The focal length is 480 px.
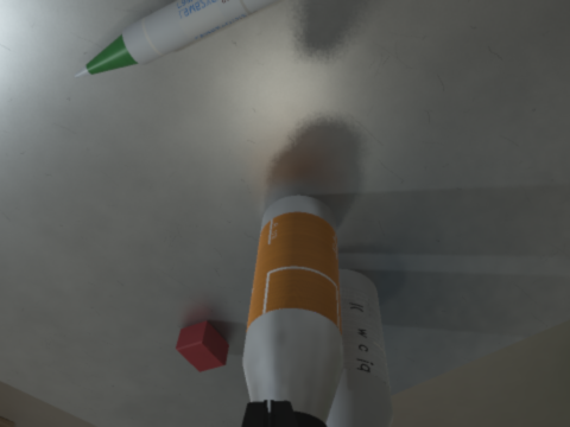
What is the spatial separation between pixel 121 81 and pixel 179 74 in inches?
1.15

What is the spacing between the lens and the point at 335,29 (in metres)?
0.209

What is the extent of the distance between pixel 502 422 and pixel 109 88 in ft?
5.819

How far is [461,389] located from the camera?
59.33 inches

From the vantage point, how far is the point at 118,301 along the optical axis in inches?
12.99

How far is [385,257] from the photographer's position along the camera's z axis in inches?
11.46

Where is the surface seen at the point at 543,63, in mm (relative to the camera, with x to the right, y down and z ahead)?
(114, -67, 214)

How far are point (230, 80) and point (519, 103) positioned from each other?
0.136 m

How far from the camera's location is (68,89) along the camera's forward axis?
0.765ft

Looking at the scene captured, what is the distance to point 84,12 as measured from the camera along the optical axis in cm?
21.0

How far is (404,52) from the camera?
0.702 feet

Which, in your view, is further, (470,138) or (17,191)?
(17,191)

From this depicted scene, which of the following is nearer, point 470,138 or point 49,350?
point 470,138

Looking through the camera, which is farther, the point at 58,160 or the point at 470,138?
the point at 58,160

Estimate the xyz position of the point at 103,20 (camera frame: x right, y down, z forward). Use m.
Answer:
(-0.081, -0.086, 0.212)

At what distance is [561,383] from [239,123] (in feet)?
5.219

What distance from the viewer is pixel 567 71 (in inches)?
8.50
